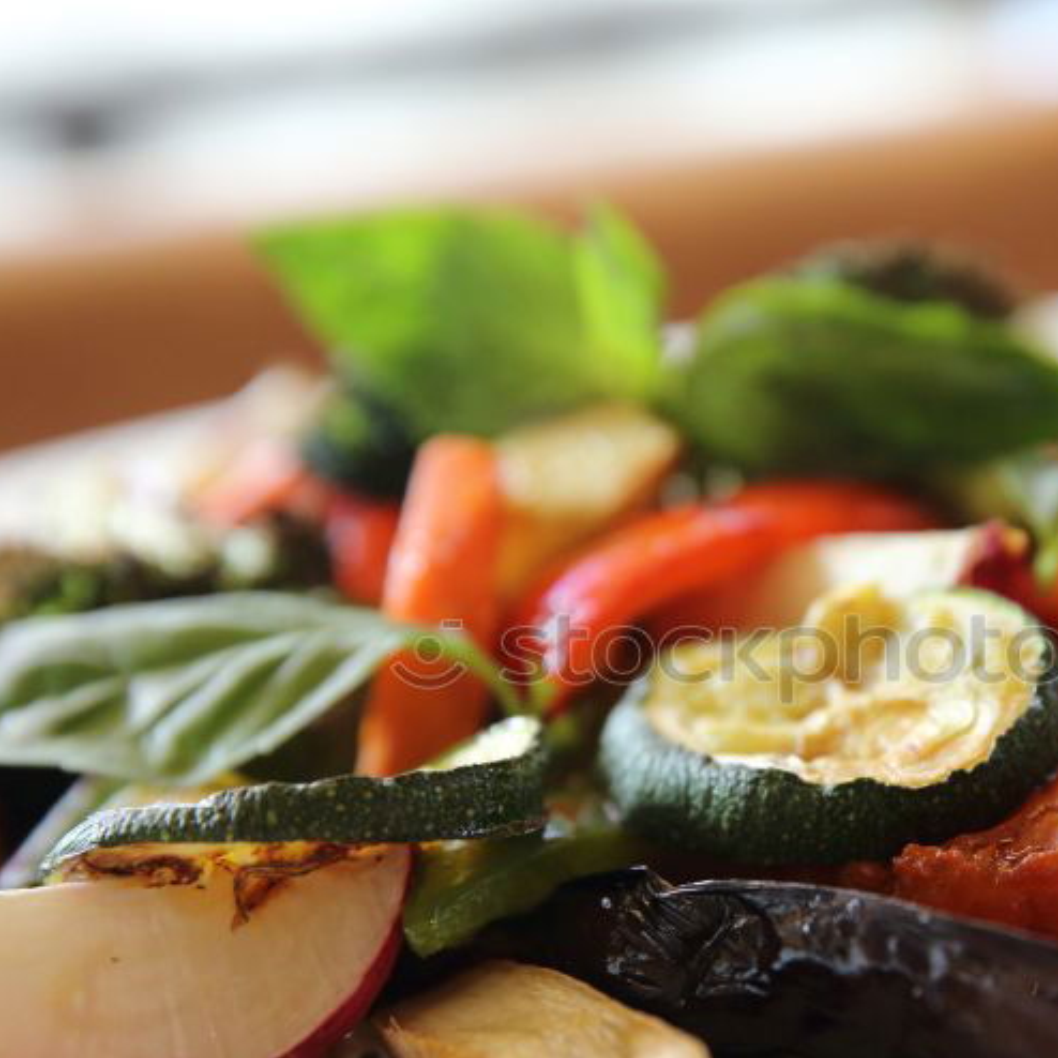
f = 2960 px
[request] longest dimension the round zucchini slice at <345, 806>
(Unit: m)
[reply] Best guess, 0.047 metres.
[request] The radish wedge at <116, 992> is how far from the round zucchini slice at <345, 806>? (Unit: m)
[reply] It comes to 0.027 metres.
